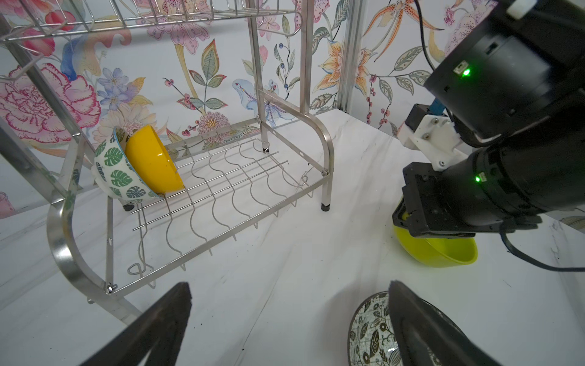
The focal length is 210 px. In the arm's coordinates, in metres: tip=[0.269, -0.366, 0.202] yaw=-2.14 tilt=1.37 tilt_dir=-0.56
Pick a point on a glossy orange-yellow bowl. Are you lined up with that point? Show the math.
Glossy orange-yellow bowl: pixel (151, 162)
Going straight down, the gripper lands: below the image
Offset right in the image ≈ -0.196 m
Offset up in the image ≈ 0.202 m
Image right, in the arm's axes = (cos(yaw), sin(yaw)) = (cos(-2.14), sin(-2.14)) = (-0.539, -0.842)
Image up, in the arm's axes = (-sin(yaw), cos(yaw)) = (0.842, -0.539)
Move = offset right × image right + offset up × image up = -0.196 × (-0.539, -0.842) + 0.202 × (0.842, -0.539) = (0.276, 0.056) m
Target = tip + move = (0.269, -0.366) + (0.276, 0.056) = (0.545, -0.310) m
Length of the move = √(0.276² + 0.056²) = 0.282 m
Lined up (within 0.02 m)? 0.282 ≥ 0.02, so no
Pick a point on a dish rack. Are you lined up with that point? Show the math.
Dish rack: pixel (326, 186)
Going straight down, the gripper lands: below the image
Offset right in the image ≈ 0.062 m
Offset up in the image ≈ 0.222 m
Image right, in the arm's axes = (cos(yaw), sin(yaw)) = (cos(-2.14), sin(-2.14)) = (-0.539, -0.842)
Image up, in the arm's axes = (-sin(yaw), cos(yaw)) = (0.842, -0.539)
Move = offset right × image right + offset up × image up = 0.062 × (-0.539, -0.842) + 0.222 × (0.842, -0.539) = (0.154, -0.172) m
Target = tip + move = (0.269, -0.366) + (0.154, -0.172) = (0.423, -0.538) m
Length of the move = √(0.154² + (-0.172)²) = 0.231 m
Lined up (within 0.02 m)? 0.231 ≥ 0.02, so no
